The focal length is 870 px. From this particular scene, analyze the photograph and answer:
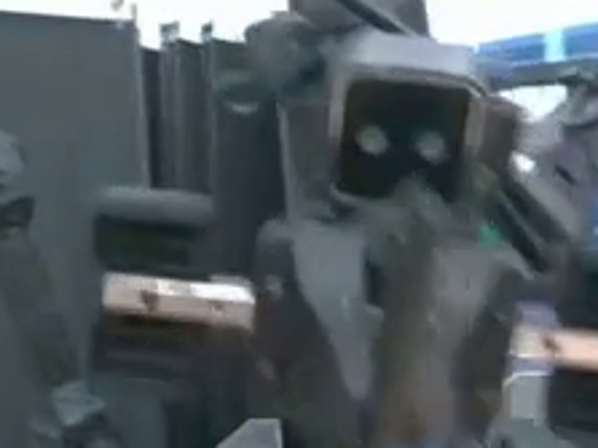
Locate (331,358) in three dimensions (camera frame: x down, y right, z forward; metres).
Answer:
(0.034, 0.008, 0.218)

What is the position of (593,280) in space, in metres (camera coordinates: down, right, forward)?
(0.015, 0.077, 0.224)

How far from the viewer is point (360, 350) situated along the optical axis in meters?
0.217

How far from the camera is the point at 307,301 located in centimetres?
22.5

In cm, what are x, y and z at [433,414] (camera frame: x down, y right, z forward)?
(4.6, 3.3, 20.7)

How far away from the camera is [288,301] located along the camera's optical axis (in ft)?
0.751

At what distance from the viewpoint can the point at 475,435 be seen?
0.689 ft

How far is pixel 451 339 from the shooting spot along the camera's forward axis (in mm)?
210

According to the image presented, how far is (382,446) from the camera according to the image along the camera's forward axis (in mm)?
204

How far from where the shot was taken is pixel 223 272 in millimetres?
235

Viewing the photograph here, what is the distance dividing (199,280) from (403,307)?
0.186ft

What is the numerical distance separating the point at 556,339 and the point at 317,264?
64mm

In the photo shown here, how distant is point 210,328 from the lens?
23.4 centimetres

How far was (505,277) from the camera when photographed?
21.3 cm
